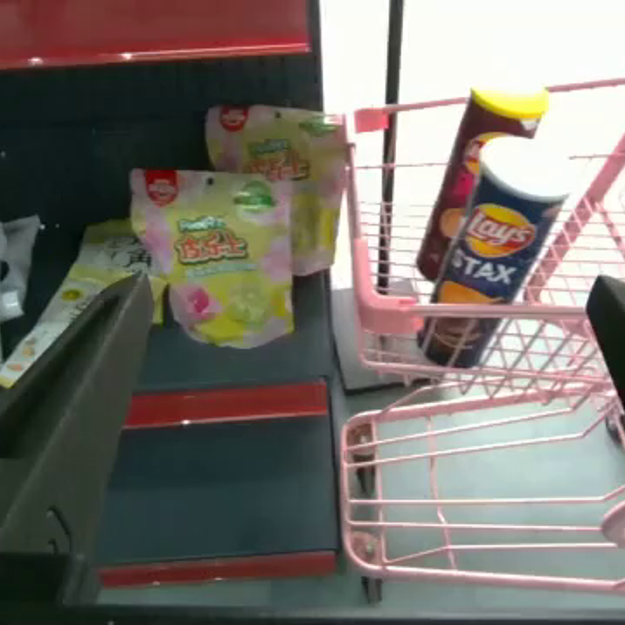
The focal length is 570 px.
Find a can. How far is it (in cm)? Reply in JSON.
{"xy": [502, 113], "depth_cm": 46.2}
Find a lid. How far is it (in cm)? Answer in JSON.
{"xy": [525, 165], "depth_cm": 39.7}
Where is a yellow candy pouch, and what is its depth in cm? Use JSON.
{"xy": [212, 226], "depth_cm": 58.6}
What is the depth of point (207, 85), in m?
0.679
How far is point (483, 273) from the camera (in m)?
0.446
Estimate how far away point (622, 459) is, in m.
1.137
